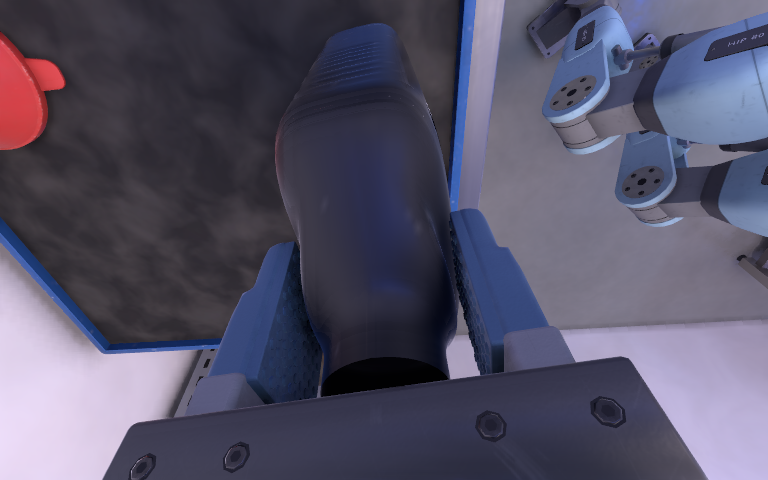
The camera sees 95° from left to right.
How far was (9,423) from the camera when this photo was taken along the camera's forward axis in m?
0.376

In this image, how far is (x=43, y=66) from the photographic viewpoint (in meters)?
0.267

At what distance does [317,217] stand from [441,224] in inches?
1.58

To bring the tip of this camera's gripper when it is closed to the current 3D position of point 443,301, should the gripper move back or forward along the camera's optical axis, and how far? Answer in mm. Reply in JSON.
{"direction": "back", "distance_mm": 31}

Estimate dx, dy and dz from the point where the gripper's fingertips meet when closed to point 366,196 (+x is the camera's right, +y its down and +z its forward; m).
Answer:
(-0.004, -0.022, -0.034)

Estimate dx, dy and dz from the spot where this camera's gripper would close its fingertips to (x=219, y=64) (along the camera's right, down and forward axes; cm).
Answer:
(-12.5, -14.4, 14.1)

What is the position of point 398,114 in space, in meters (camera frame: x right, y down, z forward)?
(0.004, -0.035, 0.100)

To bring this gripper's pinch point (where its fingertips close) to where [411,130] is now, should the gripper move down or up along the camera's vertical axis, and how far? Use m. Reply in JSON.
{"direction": "up", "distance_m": 0.041}

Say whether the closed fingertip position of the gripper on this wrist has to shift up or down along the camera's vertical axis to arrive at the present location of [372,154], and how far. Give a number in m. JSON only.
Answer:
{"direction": "up", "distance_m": 0.033}

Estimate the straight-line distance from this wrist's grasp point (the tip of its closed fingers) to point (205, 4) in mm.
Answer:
244

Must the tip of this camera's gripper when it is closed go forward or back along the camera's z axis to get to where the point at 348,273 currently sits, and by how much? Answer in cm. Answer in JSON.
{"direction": "back", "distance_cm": 3.5}

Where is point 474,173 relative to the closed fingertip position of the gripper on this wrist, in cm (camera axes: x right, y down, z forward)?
(9.5, -7.9, 23.9)

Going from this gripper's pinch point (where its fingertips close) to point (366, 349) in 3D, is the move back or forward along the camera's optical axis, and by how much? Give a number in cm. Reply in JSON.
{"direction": "back", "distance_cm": 4.7}

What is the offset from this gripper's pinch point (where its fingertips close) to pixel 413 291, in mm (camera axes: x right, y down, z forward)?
(9, 4, -36)

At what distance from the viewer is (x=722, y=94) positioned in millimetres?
500

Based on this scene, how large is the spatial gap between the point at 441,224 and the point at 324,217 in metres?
0.038

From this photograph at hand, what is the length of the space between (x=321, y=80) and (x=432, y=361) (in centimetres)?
10.0

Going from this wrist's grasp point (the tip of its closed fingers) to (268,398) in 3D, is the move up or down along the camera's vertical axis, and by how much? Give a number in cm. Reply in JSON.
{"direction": "down", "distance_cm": 2.9}

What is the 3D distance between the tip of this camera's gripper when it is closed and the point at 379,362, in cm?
4.0

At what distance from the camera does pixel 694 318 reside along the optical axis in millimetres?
1995
